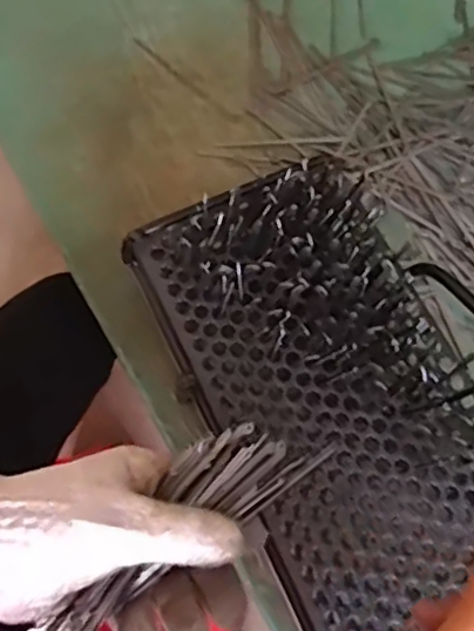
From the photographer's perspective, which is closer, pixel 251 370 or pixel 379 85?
pixel 251 370

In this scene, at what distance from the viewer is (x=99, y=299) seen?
1.561 feet

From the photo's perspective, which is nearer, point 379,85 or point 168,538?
point 168,538

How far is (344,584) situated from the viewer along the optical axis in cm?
37.5

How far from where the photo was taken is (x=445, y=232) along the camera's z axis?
20.49 inches

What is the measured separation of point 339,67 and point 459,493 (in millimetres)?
348

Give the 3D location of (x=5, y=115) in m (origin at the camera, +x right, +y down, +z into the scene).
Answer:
(-0.186, -0.161, 0.537)

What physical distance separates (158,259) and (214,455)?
116 millimetres

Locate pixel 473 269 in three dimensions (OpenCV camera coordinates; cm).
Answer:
(17.5, -3.5, 51.6)

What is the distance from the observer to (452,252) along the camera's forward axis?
51.6cm

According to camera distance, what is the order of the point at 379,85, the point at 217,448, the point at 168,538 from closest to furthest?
the point at 168,538, the point at 217,448, the point at 379,85

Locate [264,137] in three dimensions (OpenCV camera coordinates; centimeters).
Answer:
(2.2, -13.9, 53.1)

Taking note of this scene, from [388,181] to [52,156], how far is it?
0.260m

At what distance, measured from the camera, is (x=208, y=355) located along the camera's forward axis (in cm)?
39.3

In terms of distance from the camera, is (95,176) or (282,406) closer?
(282,406)

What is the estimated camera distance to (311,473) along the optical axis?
386mm

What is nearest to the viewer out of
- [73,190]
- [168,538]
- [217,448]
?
[168,538]

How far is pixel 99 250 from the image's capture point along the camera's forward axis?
1.592 ft

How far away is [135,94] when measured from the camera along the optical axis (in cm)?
52.7

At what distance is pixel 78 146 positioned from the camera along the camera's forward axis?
517 millimetres

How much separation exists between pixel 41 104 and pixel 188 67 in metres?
0.122

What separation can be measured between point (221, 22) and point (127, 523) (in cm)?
41.5

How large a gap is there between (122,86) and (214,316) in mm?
237
